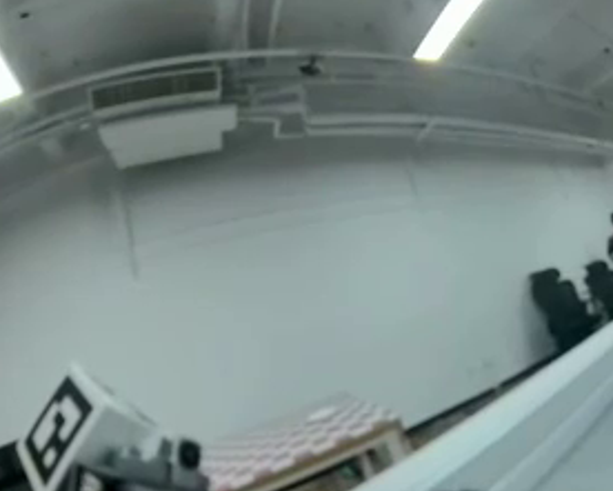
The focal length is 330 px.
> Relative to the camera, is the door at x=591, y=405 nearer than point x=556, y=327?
yes
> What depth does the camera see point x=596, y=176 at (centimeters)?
~397.5 centimeters
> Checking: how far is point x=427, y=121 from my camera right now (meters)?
~3.055 meters
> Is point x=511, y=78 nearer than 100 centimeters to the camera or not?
no
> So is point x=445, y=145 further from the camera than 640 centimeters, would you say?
no
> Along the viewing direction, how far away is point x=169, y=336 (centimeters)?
~279.1 centimeters
